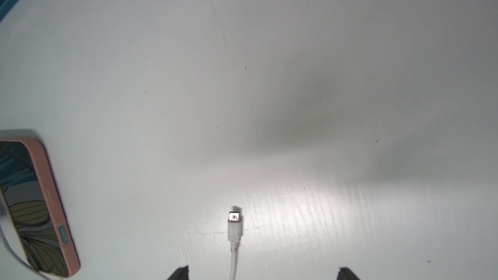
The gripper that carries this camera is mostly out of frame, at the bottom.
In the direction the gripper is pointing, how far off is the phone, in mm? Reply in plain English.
The fingertips would draw level with the phone after a forward move of 119 mm.
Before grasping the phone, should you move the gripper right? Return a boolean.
false
